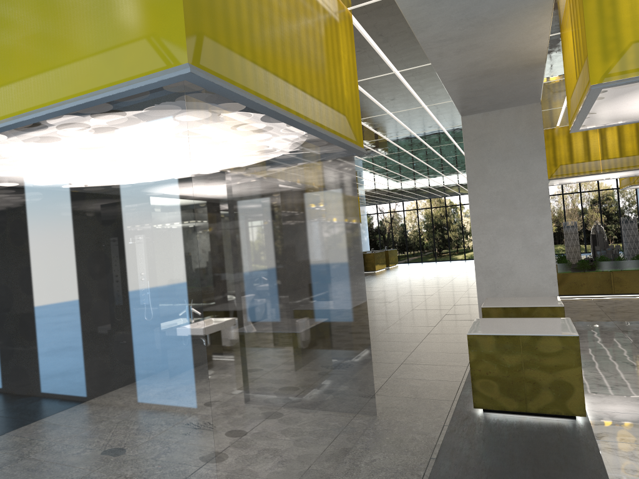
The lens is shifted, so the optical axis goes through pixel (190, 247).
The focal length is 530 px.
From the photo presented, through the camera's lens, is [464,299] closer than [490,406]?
No

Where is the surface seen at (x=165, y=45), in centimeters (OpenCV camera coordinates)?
(-18, -147, 386)

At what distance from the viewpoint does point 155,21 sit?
12.8ft

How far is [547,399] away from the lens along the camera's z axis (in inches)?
277

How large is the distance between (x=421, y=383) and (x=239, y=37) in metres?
7.33

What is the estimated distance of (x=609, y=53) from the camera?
6.10 meters

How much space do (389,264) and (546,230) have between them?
35087 mm

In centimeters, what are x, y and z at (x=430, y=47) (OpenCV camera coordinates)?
(358, -297, 792)

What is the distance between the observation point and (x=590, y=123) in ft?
27.9

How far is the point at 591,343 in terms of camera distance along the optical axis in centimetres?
1129

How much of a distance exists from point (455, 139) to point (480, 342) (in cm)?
1379

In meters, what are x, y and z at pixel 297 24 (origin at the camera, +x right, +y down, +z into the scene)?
(1.18, -2.44, 5.81)

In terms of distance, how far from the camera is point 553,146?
1836cm

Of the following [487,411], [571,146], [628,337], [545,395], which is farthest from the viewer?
[571,146]

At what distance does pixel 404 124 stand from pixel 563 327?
9.96m

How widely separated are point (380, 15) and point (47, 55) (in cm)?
561

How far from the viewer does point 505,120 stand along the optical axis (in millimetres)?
12363

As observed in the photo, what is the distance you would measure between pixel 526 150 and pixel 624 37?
265 inches

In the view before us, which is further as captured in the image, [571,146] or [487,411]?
[571,146]

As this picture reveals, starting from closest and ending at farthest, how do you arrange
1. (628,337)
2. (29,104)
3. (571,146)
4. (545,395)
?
1. (29,104)
2. (545,395)
3. (628,337)
4. (571,146)

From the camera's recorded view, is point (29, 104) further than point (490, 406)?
No

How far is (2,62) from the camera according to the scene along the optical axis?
4.80 metres

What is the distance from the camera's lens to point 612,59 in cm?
609
